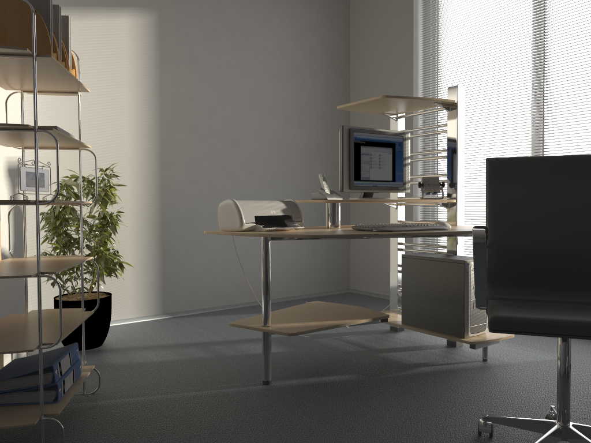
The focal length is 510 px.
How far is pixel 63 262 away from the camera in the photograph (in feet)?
6.86

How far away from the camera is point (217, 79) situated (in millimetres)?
4176

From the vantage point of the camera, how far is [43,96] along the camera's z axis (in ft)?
11.2

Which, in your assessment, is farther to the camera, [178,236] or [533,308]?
[178,236]

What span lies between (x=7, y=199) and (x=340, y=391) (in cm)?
181

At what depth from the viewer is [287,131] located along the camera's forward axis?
4596mm

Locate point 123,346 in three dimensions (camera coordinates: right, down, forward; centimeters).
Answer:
(-105, 77, 314)

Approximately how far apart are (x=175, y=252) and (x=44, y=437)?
7.43 ft

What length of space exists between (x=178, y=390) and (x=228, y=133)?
2407mm

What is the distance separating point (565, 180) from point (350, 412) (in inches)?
49.0

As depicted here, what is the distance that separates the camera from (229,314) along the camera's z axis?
404 cm

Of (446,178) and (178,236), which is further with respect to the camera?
(446,178)

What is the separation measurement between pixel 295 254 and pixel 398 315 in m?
1.53

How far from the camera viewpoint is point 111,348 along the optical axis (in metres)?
3.09

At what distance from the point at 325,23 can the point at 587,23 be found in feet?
7.51

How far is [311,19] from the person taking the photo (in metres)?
4.73

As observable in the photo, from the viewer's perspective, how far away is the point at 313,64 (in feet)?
15.6

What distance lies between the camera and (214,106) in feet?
13.7

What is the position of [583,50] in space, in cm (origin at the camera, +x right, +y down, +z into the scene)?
(189, -112, 335)

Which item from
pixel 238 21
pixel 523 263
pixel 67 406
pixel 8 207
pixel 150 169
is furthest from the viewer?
pixel 238 21

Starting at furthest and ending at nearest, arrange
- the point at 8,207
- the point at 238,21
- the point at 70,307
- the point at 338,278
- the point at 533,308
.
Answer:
the point at 338,278 > the point at 238,21 > the point at 70,307 > the point at 8,207 > the point at 533,308

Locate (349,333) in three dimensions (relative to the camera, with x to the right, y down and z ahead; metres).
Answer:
(0.36, 0.75, 3.44)

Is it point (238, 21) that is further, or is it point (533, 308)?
point (238, 21)
